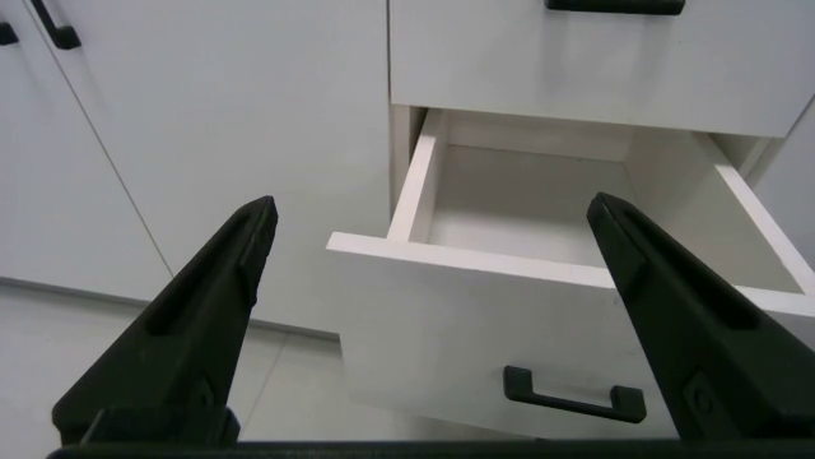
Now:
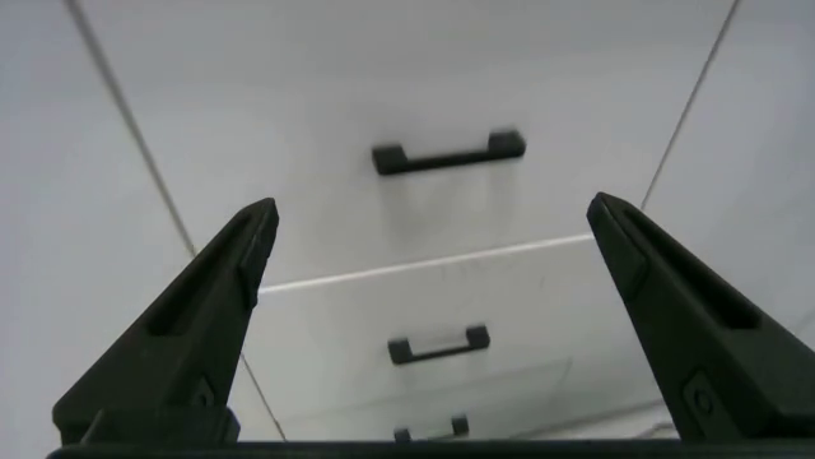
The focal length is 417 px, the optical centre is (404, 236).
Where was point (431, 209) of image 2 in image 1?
[580, 65]
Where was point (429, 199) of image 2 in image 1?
[581, 53]
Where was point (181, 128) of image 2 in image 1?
out of view
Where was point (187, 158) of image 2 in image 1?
out of view
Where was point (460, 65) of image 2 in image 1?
out of view
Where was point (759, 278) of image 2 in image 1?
out of view
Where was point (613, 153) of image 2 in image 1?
[777, 43]
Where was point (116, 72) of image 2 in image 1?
out of view
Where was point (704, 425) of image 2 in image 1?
on the gripper
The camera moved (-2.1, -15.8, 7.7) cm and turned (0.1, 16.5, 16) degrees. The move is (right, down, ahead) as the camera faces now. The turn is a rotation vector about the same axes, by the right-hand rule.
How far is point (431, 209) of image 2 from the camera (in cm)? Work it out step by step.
Same point in image 1: (580, 65)
Lens distortion: small
Without the rotation = (580, 65) rotated by (-0.1, -16.5, -16) degrees = (403, 52)
Shift in y = 52 - 209 = -157 px
Pixels from centre = 52 - 236 = -184 px
Depth = (focal length * move down - pixels from centre * move ahead) / shift = (417 * (-15.8) - (-184) * 7.7) / (-157) = (-6588.6 - (-1416.8)) / (-157) = -5171.8 / (-157) = 32.9 cm
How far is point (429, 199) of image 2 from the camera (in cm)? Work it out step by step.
Same point in image 1: (581, 53)
Lens distortion: small
Without the rotation = (581, 53) rotated by (-0.1, -16.5, -16) degrees = (401, 41)
Shift in y = 41 - 199 = -158 px
Pixels from centre = 41 - 236 = -195 px
Depth = (focal length * move down - pixels from centre * move ahead) / shift = (417 * (-15.8) - (-195) * 7.7) / (-158) = (-6588.6 - (-1501.5)) / (-158) = -5087.1 / (-158) = 32.2 cm
